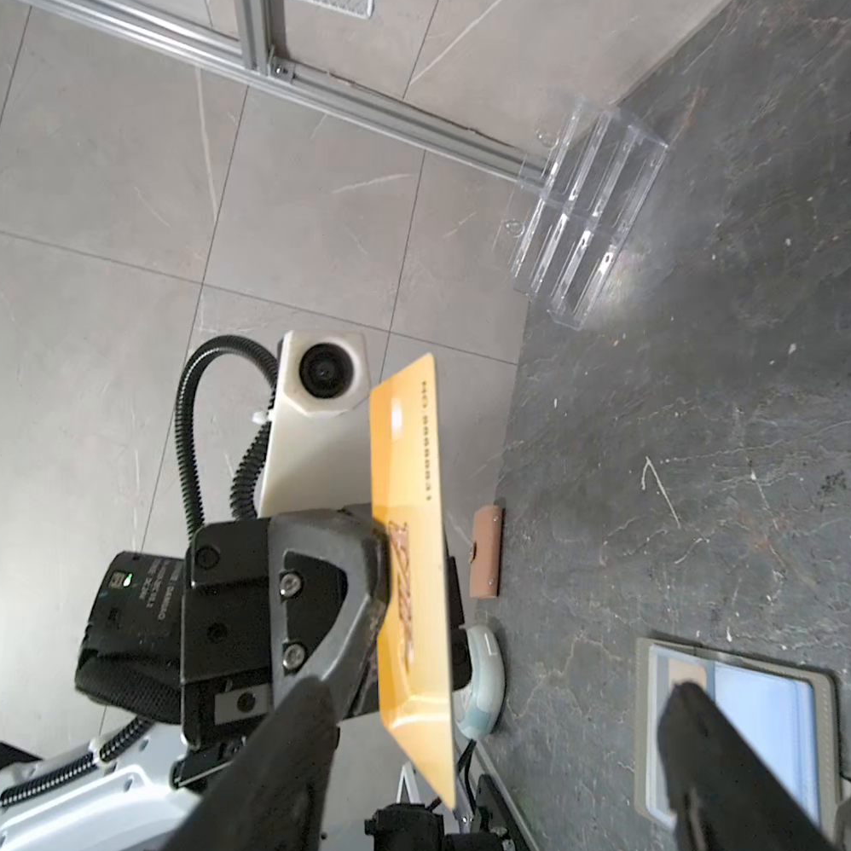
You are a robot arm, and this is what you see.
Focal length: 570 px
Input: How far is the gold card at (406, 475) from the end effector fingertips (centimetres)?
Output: 5.6
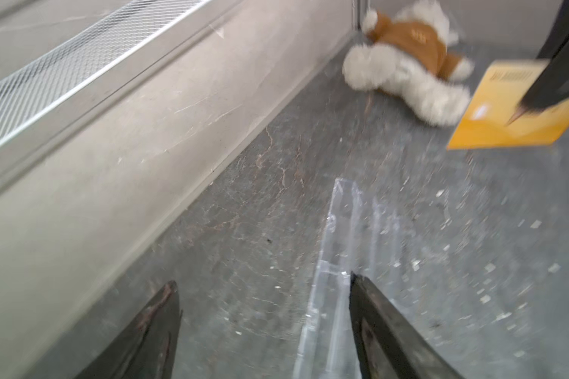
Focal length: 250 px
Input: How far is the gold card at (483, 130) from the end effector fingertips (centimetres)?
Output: 18.1
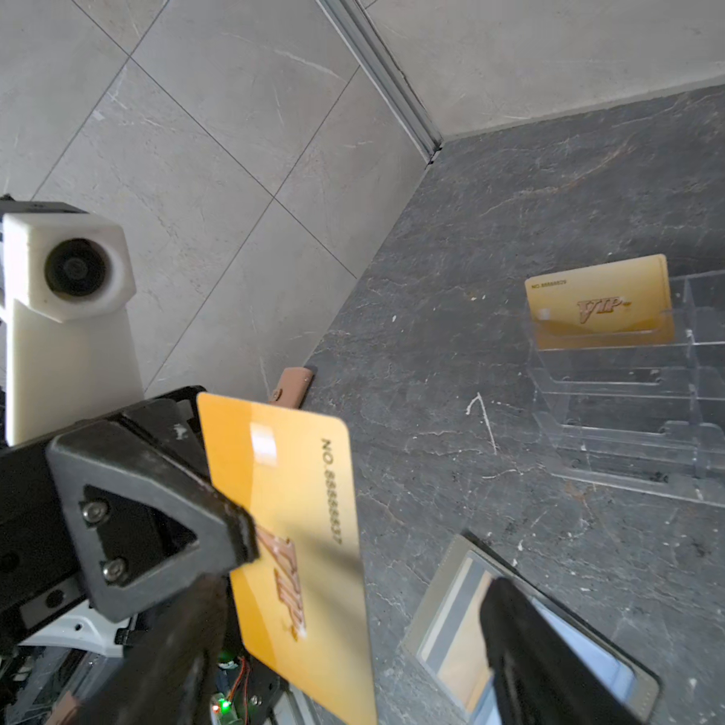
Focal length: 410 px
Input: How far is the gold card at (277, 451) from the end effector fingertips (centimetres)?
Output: 3.7
